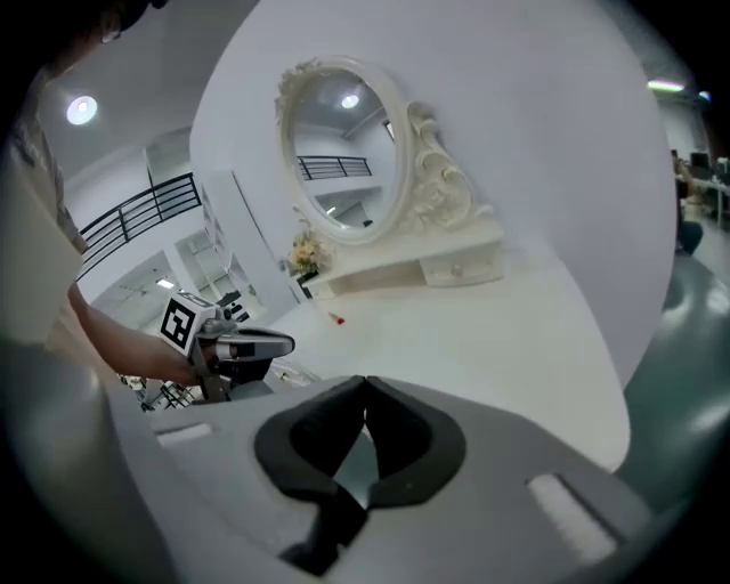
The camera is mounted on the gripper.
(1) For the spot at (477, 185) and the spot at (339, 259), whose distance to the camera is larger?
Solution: The spot at (339, 259).
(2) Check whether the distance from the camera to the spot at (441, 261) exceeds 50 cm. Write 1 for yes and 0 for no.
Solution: 0
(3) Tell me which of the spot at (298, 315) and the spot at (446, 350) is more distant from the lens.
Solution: The spot at (298, 315).
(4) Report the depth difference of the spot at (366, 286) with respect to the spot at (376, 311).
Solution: ~21.0 cm.
